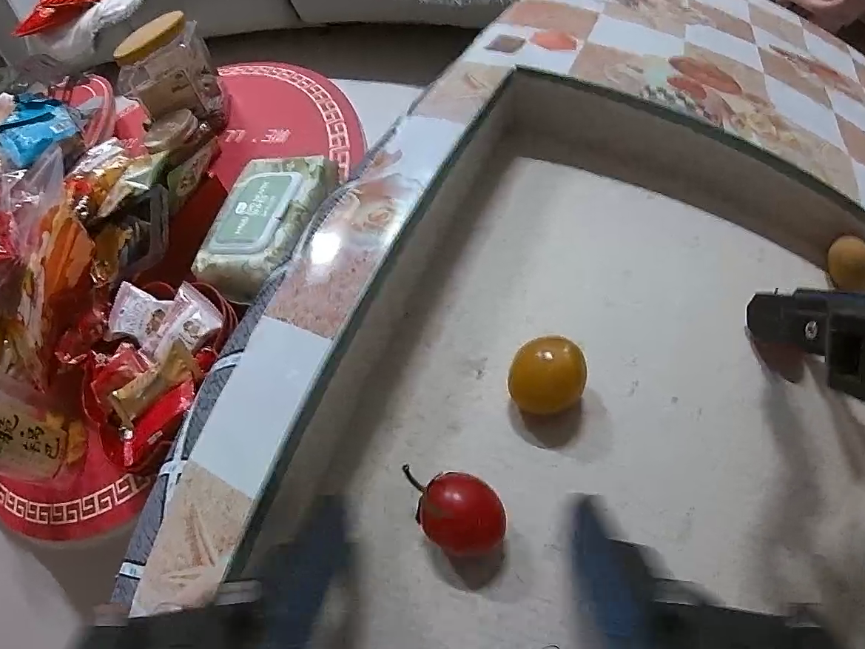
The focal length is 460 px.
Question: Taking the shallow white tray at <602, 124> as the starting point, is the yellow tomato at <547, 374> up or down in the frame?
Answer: down

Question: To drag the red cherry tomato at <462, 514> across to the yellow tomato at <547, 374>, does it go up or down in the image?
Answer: up

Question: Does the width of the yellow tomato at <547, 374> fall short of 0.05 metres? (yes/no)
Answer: yes

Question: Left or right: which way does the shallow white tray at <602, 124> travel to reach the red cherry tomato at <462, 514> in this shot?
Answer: left

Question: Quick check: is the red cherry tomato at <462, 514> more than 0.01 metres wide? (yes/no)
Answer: yes

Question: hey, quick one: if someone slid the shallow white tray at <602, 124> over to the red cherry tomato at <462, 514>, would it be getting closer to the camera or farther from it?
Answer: closer

